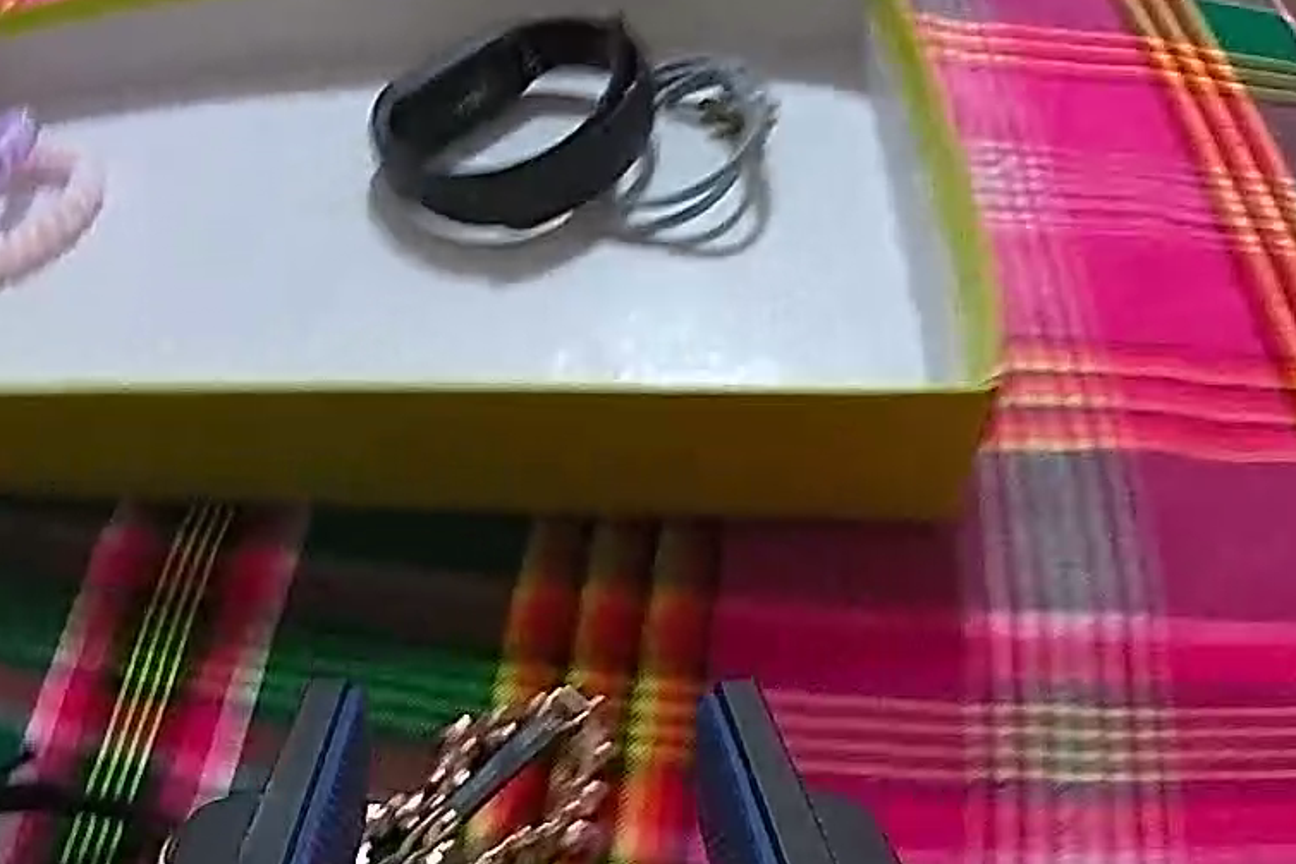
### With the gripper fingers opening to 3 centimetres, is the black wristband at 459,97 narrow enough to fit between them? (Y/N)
N.

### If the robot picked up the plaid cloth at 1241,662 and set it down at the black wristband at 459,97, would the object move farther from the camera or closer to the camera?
Farther.

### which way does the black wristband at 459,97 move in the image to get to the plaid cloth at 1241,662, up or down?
Down.

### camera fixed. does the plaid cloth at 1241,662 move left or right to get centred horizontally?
Left.

